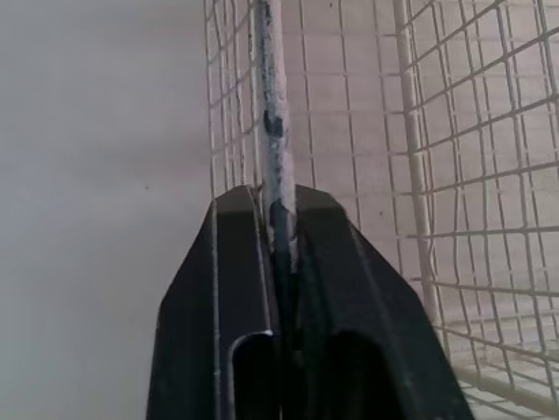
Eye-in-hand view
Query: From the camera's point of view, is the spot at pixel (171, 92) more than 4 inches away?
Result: Yes.
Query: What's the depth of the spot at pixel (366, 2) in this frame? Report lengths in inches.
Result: 7.8
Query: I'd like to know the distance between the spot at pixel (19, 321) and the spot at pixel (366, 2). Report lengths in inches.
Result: 6.5
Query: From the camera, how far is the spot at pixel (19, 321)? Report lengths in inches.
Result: 6.2
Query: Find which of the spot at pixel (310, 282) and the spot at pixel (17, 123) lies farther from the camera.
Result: spot at pixel (17, 123)
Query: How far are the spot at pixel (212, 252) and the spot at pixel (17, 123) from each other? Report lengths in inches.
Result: 4.8
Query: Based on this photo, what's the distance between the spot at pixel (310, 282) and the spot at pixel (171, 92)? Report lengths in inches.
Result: 4.9
